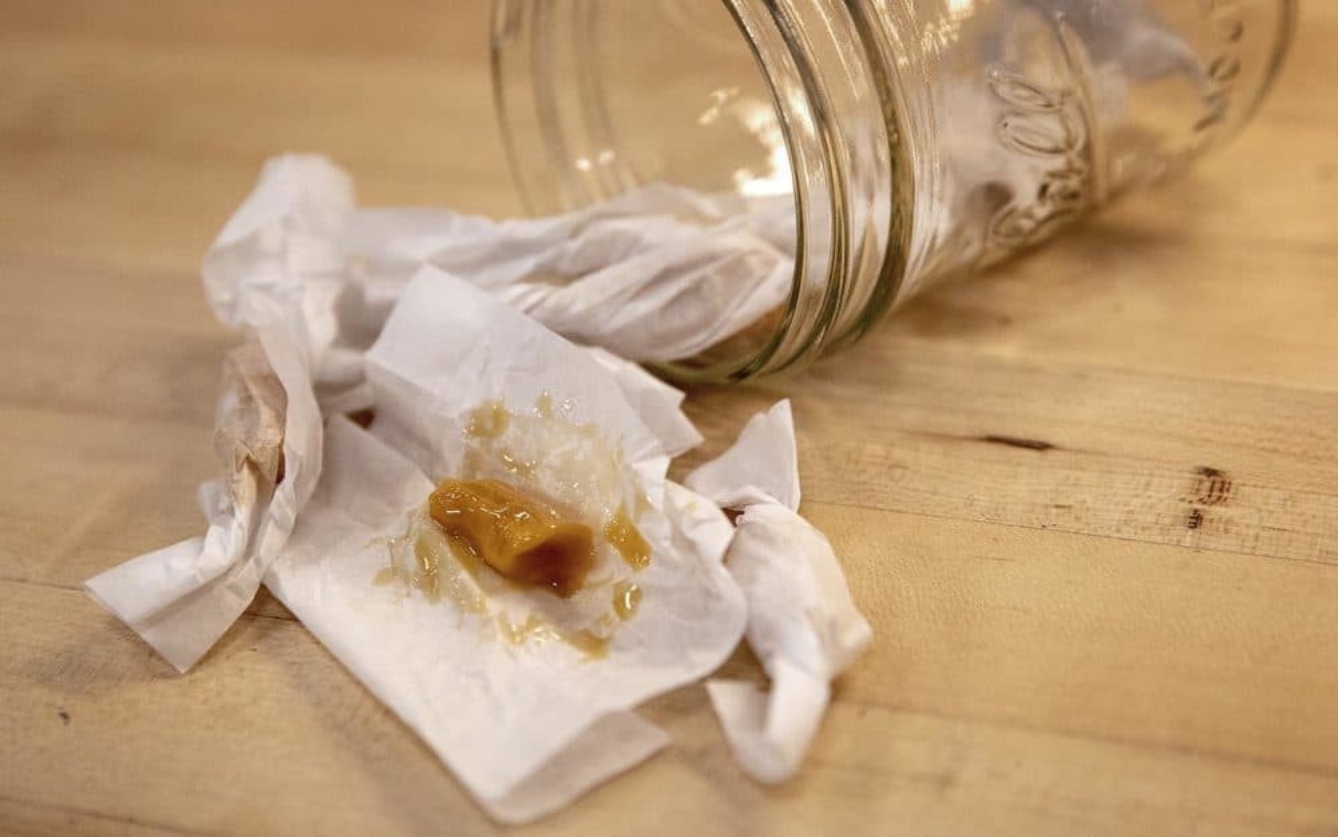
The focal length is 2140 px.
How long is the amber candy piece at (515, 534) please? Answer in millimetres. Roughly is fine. Maybe 26 millimeters.
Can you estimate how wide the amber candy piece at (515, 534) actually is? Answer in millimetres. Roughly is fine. Approximately 12 millimeters.
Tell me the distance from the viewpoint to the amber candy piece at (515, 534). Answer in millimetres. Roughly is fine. About 317 millimeters from the camera.
